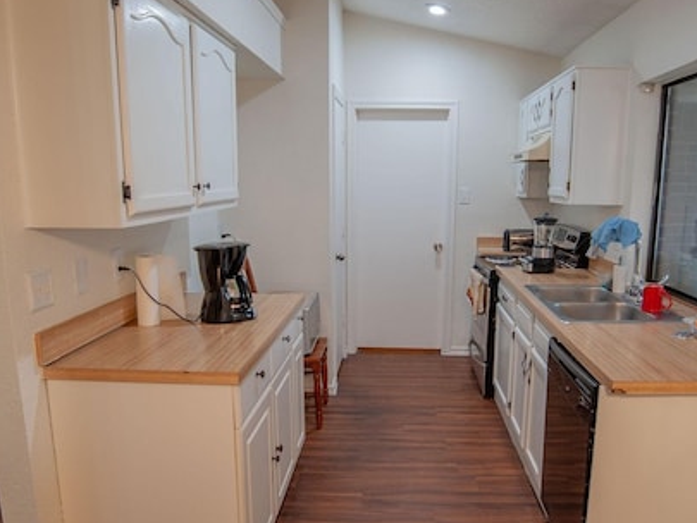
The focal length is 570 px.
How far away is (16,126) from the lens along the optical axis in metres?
1.75

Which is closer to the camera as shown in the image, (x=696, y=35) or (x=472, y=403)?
(x=696, y=35)

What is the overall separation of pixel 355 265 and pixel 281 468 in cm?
256

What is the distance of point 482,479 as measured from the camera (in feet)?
9.25

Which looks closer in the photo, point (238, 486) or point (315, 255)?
point (238, 486)

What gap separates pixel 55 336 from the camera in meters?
1.91

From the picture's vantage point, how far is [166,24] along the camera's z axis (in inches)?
79.2

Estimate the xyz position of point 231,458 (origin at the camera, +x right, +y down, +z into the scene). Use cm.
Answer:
(-37, 64, 185)

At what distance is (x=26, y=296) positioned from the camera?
1.78 meters

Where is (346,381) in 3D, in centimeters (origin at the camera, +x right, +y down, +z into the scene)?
(-1, 90, 424)

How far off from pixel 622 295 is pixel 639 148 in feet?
2.63

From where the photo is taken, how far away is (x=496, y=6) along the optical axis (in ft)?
11.7

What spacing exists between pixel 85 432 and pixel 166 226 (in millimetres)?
1146

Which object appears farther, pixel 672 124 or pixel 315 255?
pixel 315 255

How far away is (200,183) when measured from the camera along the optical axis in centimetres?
236

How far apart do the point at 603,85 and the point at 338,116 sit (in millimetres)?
1766

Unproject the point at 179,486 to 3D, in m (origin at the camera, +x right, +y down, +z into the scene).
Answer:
(-0.55, 0.74, 1.89)

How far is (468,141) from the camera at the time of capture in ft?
15.2

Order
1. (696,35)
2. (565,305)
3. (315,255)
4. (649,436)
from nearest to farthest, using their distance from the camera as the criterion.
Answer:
1. (649,436)
2. (696,35)
3. (565,305)
4. (315,255)

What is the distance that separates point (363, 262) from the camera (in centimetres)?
488

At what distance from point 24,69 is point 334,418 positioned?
254 cm

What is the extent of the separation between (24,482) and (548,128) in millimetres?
3322

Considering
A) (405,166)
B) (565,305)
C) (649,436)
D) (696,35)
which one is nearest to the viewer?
(649,436)
